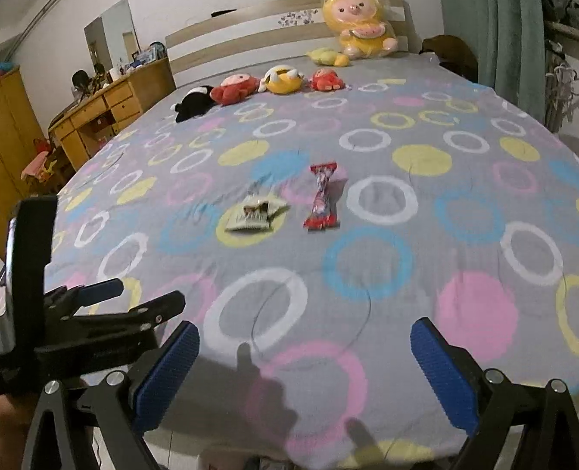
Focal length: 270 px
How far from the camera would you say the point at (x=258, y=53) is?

159.0 cm

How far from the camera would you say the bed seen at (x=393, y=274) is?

25.8 cm

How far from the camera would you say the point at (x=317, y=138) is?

52.6 cm

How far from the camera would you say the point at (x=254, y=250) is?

32.5 cm

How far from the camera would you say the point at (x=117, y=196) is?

55.6 cm

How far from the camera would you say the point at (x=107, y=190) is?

61.6 cm

